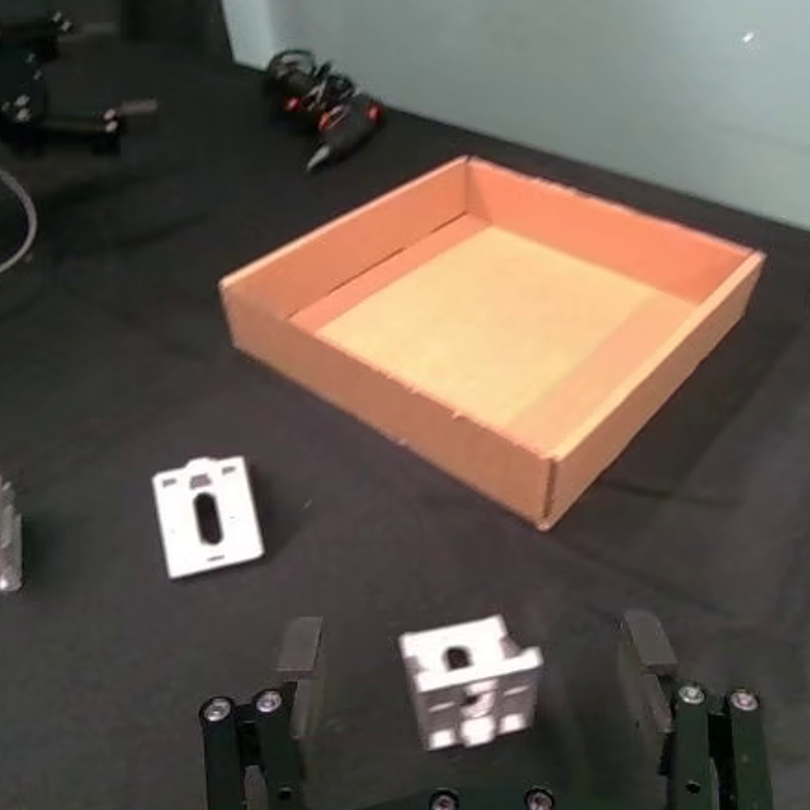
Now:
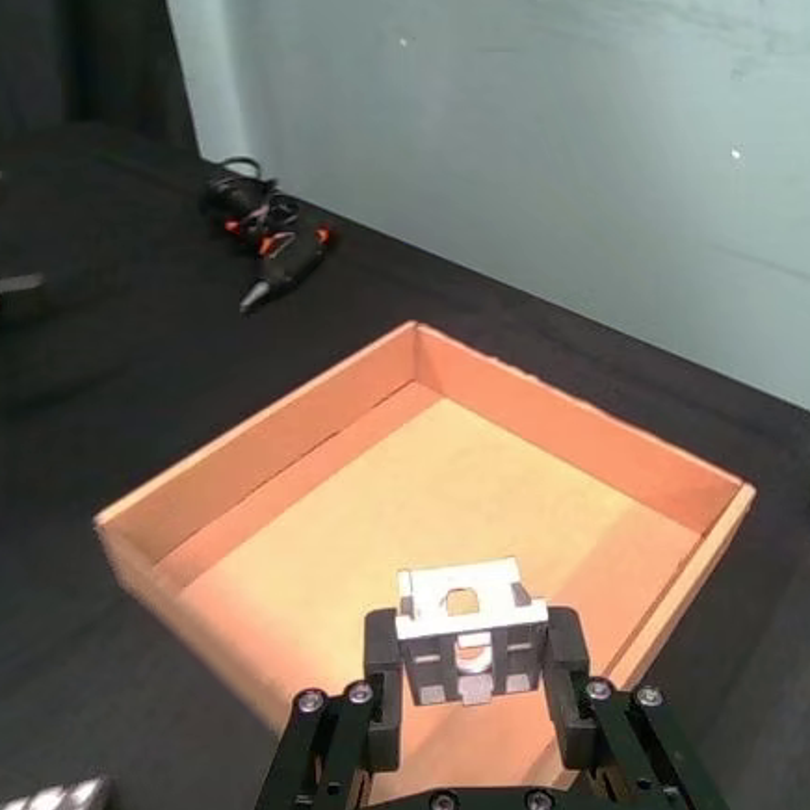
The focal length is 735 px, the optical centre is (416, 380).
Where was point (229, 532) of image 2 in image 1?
[320, 314]
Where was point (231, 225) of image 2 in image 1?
[292, 103]
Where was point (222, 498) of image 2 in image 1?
[313, 288]
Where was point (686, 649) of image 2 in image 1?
[706, 381]
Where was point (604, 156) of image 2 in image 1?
[624, 52]
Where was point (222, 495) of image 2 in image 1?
[313, 285]
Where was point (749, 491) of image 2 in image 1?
[759, 256]
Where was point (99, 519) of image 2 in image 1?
[223, 283]
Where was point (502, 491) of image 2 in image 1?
[547, 285]
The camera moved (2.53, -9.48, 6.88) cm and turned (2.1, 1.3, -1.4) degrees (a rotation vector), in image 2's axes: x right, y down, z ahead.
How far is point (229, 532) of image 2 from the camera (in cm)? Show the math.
In image 1: (320, 314)
Lens distortion: small
Corrected for the turn = (320, 314) rotated by (-2.1, -1.3, 1.4) degrees = (305, 338)
Parallax in y = 338 - 532 = -194 px
Pixels from centre = 338 - 380 = -42 px
Depth = (focal length × move down - pixels from centre × move ahead) / parallax = (735 × (-9.48) - (-42) × 6.88) / (-194) = (-6967.8 - (-288.96)) / (-194) = -6678.84 / (-194) = 34.4 cm
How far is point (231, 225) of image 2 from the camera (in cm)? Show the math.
In image 1: (292, 103)
Lens distortion: small
Corrected for the turn = (292, 103) rotated by (-2.1, -1.3, 1.4) degrees = (283, 129)
Parallax in y = 129 - 225 = -96 px
Pixels from centre = 129 - 380 = -251 px
Depth = (focal length × move down - pixels from centre × move ahead) / parallax = (735 × (-9.48) - (-251) × 6.88) / (-96) = (-6967.8 - (-1726.88)) / (-96) = -5240.92 / (-96) = 54.6 cm
